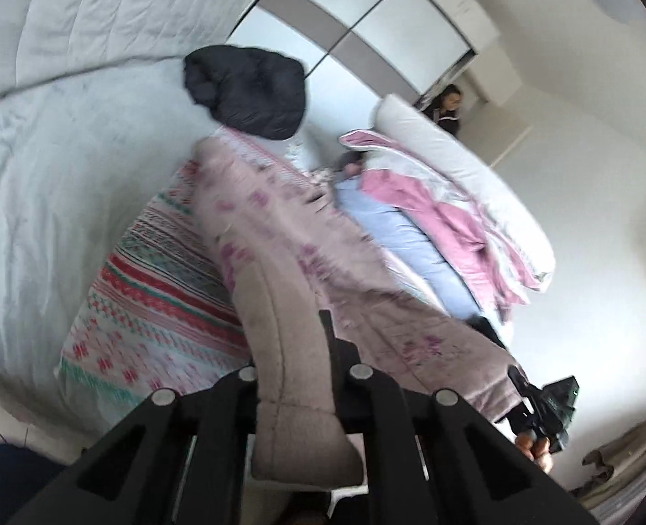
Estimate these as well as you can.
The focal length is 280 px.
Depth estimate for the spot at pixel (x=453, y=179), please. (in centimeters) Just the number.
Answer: 77.0
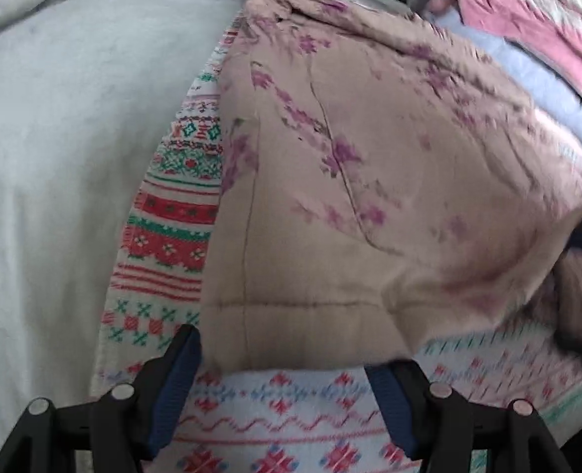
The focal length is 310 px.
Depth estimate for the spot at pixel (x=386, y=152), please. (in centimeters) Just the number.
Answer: 18.4
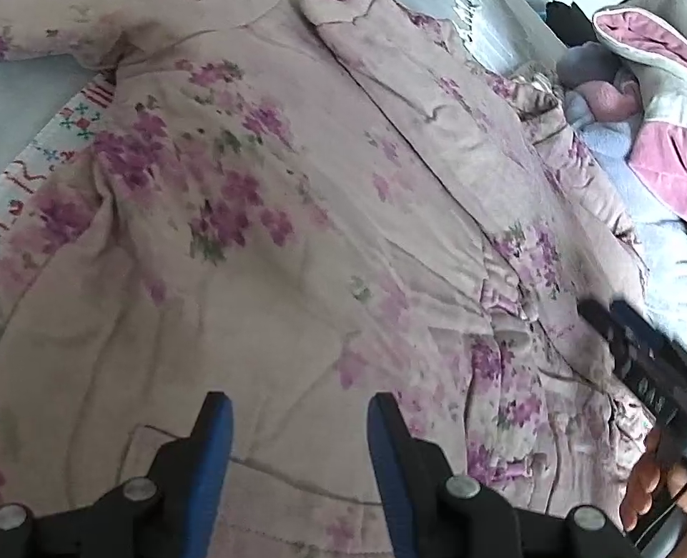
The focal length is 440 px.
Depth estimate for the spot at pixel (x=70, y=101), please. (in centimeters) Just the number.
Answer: 17.6
